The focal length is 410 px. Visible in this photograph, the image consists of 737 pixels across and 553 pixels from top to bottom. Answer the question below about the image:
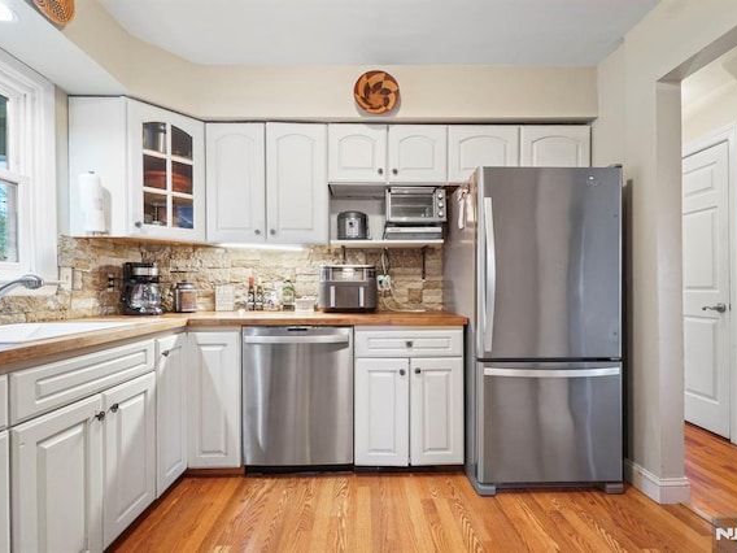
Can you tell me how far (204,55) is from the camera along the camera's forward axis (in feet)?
8.23

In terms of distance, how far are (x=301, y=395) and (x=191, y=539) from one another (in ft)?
2.64

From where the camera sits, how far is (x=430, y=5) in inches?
81.0

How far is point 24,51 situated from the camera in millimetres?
1953

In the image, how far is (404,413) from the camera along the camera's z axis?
232 cm

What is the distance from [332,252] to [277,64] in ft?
4.16

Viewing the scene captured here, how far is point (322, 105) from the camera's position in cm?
260

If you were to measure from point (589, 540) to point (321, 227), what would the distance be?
83.6 inches

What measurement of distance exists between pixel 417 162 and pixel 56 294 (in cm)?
218

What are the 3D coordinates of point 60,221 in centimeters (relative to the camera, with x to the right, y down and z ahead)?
(-170, -31, 232)

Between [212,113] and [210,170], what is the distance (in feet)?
1.15

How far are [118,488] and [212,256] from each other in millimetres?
1644

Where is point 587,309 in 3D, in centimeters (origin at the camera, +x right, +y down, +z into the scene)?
(113, 17, 210)

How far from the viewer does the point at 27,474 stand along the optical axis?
4.04 feet

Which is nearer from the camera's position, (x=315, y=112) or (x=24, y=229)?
(x=24, y=229)

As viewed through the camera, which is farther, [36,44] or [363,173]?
[363,173]

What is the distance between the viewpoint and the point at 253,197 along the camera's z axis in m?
2.66

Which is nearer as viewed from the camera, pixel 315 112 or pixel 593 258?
pixel 593 258

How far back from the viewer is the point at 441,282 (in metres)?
2.99

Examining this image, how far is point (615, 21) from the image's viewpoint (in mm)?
2150

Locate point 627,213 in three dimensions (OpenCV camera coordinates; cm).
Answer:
(144, -35, 225)
